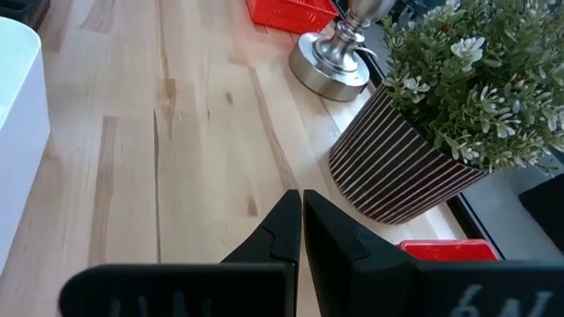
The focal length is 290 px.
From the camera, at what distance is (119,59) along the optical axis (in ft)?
1.018

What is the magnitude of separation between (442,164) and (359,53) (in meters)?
0.362

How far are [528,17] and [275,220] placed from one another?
0.218m

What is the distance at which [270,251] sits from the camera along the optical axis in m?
0.062

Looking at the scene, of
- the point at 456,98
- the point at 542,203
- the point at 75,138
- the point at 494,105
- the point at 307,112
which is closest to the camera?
the point at 494,105

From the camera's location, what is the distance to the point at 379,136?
10.47 inches

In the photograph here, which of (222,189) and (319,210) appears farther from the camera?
(222,189)

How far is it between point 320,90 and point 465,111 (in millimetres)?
238

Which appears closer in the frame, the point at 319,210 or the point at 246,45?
the point at 319,210

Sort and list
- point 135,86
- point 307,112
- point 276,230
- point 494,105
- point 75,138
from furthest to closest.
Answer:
point 307,112, point 135,86, point 75,138, point 494,105, point 276,230

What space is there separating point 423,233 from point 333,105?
0.680ft

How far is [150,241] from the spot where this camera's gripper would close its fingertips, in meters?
0.156

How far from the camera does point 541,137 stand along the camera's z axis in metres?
0.204

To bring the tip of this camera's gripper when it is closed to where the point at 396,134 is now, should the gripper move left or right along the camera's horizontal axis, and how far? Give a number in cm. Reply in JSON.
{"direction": "right", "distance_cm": 9.0}

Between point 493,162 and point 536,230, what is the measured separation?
2.453m

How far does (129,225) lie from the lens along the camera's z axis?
0.214 m

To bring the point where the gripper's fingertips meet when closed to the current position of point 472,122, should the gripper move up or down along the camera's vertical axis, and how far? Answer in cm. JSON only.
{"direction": "up", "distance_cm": 4.3}

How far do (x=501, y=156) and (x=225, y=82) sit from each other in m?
0.289

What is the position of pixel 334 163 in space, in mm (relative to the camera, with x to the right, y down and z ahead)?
(62, 5, 329)

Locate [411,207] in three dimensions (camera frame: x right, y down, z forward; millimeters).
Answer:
(130, 48, 282)

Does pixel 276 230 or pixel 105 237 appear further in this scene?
pixel 105 237

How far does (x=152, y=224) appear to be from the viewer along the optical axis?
22.1 centimetres

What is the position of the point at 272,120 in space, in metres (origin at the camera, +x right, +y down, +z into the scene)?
(-0.009, -0.047, 0.347)

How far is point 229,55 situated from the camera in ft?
1.290

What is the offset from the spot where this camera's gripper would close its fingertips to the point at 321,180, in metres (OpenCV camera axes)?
(0.035, 0.005, 0.210)

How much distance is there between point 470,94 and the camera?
7.95 inches

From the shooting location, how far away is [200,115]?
30.7 centimetres
